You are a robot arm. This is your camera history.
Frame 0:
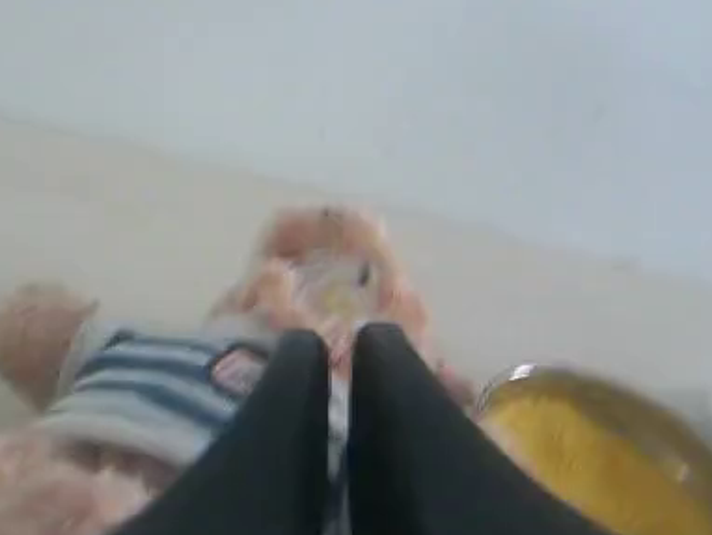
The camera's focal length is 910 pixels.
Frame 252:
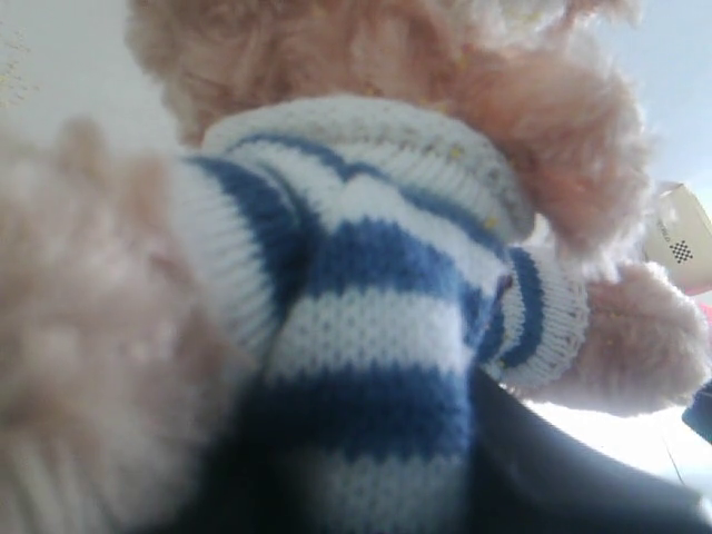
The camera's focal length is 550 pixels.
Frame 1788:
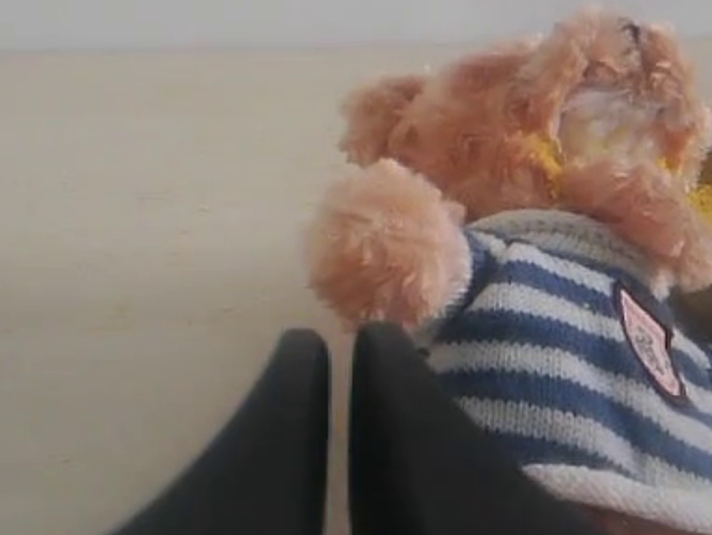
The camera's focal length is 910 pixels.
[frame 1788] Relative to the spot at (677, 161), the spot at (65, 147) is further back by 247 millimeters.
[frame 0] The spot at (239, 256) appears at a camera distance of 604 millimeters.
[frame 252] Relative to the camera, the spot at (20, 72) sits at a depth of 316 millimeters.
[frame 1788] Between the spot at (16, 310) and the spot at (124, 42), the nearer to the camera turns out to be the spot at (16, 310).
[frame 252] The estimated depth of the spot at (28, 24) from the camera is 336 millimeters.
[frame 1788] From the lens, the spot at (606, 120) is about 310 millimeters away.
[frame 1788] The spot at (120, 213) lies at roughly 509 millimeters from the camera.
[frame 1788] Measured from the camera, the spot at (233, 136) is 584 millimeters away.
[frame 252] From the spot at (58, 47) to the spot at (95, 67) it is 23 millimeters.
